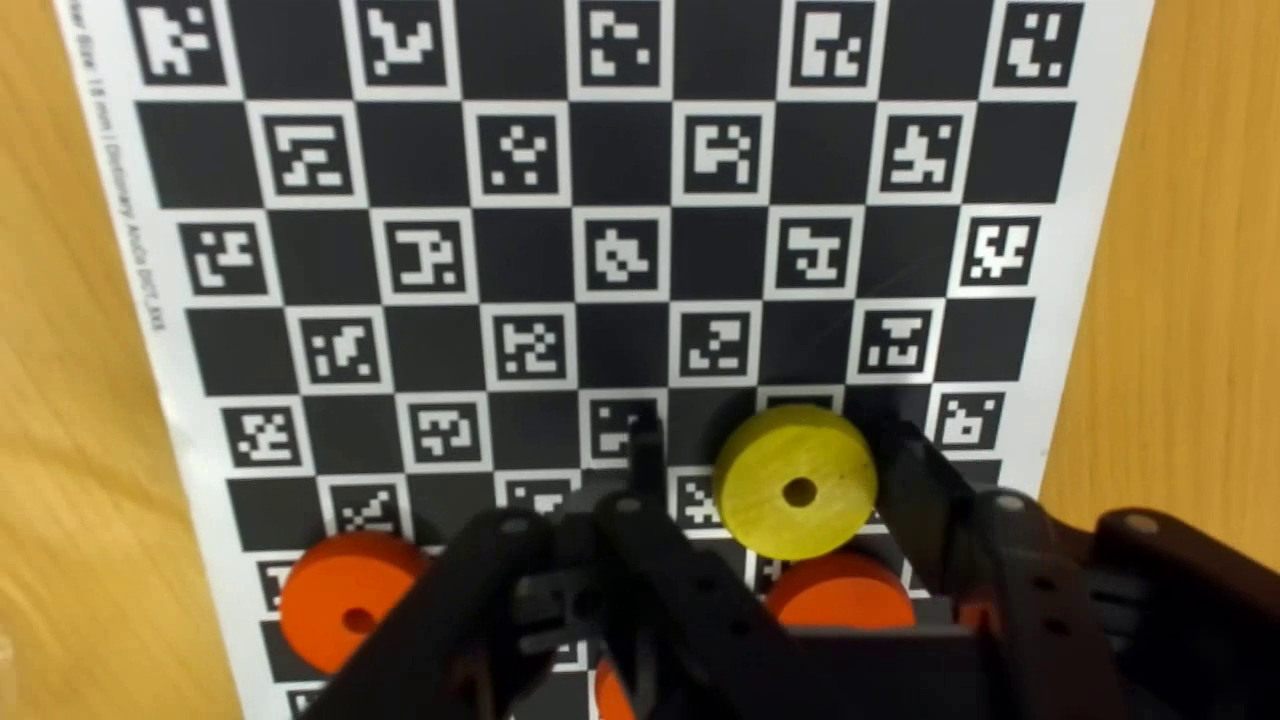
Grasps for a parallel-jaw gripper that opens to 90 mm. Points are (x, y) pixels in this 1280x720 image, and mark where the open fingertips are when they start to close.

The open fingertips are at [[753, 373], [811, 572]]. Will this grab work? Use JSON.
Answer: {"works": false, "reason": "blocked"}

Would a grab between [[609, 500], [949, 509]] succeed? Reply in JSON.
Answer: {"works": true}

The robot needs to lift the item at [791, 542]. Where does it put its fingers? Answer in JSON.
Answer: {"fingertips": [[673, 524], [910, 421]]}

